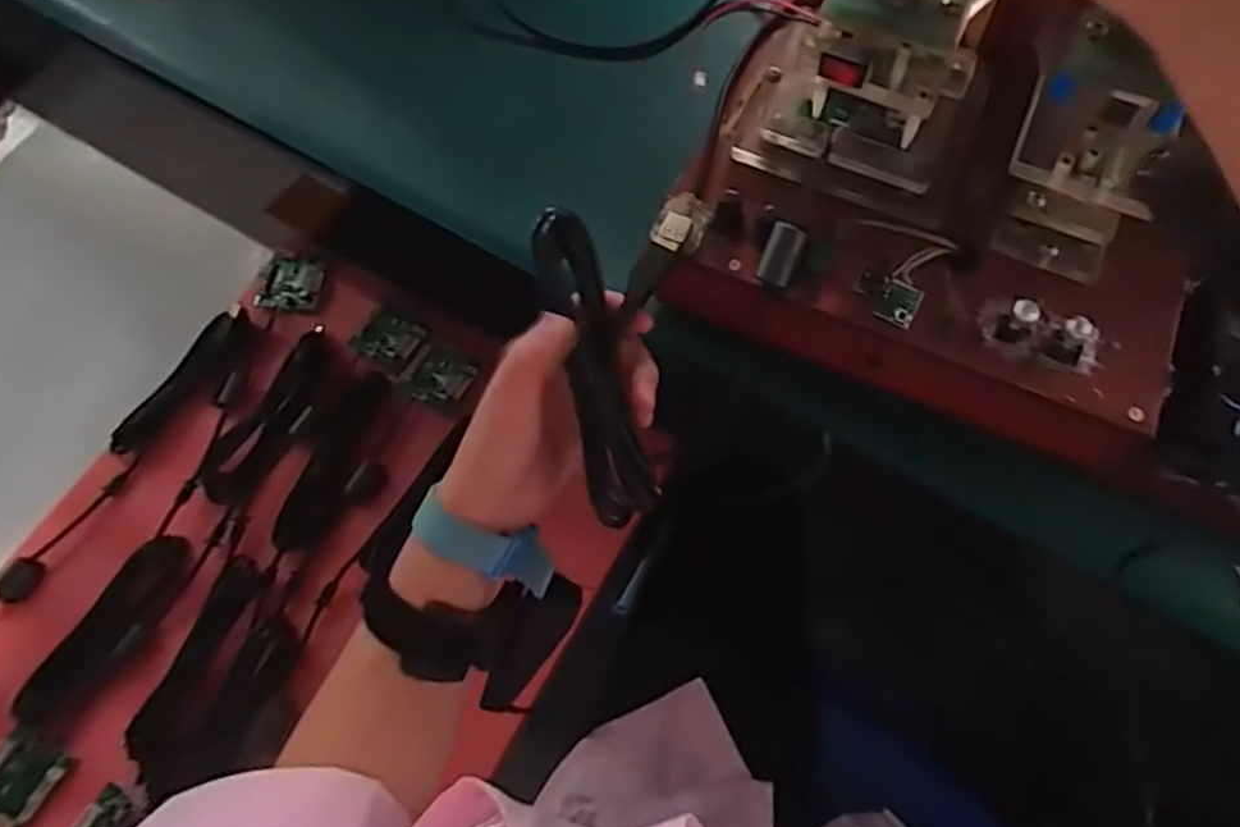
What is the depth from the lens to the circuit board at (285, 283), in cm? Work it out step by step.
Opposite edges: (258, 278), (322, 294)
Actual size parallel to the image plane: about 6.1 cm
Size in pixels = sqrt((322 - 258)^2 + (294 - 278)^2) = 66 px
Focal length: about 770 px
Depth = focal length * actual size / size in pixels = 770 * 6.1 / 66 = 71.2 cm
